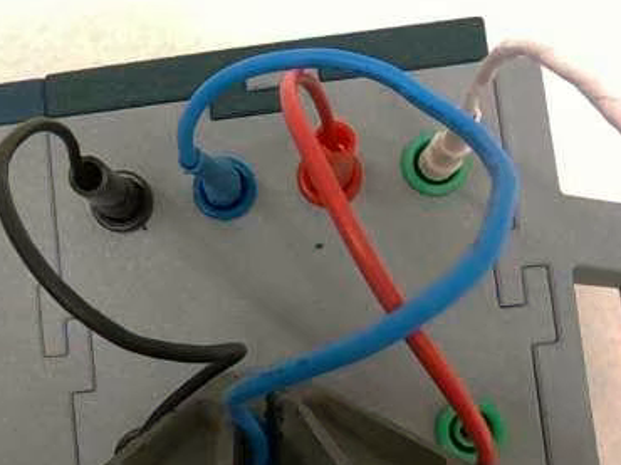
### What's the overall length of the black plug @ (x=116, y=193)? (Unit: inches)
0.7

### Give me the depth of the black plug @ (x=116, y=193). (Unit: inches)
5.4

